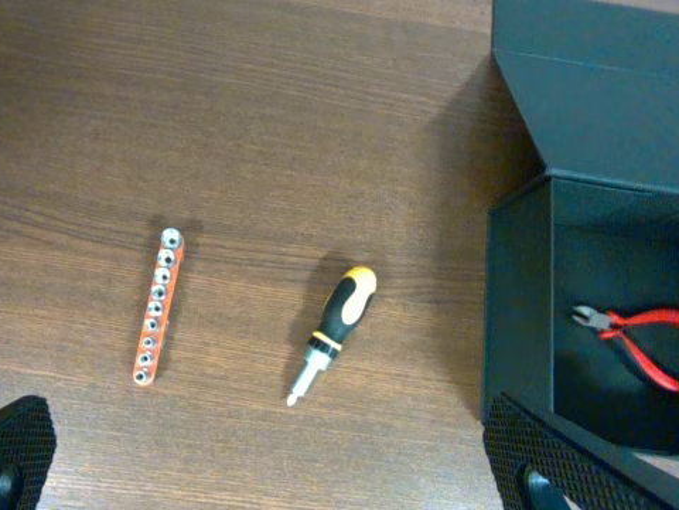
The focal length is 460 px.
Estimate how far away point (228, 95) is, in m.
0.416
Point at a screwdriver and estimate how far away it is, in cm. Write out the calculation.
Pixel: (348, 302)
Edge pixels: (292, 389), (370, 269)
Size in pixels = √((370 - 292)² + (389 - 269)²) = 143 px
Physical size ≈ 10.9 cm
Distance from the camera = focal length × physical size / size in pixels = 460 × 10.9 / 143 = 35.1 cm
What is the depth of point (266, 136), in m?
0.409
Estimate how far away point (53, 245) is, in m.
0.374
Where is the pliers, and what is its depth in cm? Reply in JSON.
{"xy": [608, 323], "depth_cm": 37.9}
